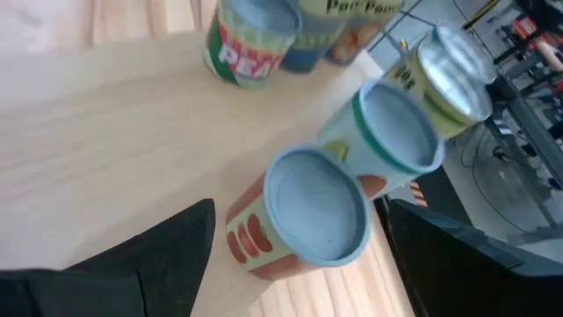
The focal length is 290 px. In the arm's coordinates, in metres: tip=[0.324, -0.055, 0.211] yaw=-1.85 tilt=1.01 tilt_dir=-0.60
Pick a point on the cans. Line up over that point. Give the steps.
Cans: at (307, 216)
Spot straight below the gripper: (270, 233)
Error right in the picture ≈ 0.019 m
Error up in the picture ≈ 0.012 m
Picture right, in the arm's axes = (cos(yaw), sin(yaw)) = (cos(-1.85), sin(-1.85)) = (-0.276, -0.961)
Picture up, in the arm's axes = (-sin(yaw), cos(yaw)) = (0.961, -0.276)
Move = error right · picture right + error up · picture up = 0.019 · (-0.276, -0.961) + 0.012 · (0.961, -0.276) = (0.006, -0.022) m
Goal = tip + move = (0.324, -0.055) + (0.006, -0.022) = (0.330, -0.077) m
Distance to move = √(0.006² + (-0.022)²) = 0.023 m
Lined up before the move (within 0.02 m)? 0.023 ≥ 0.02, so no
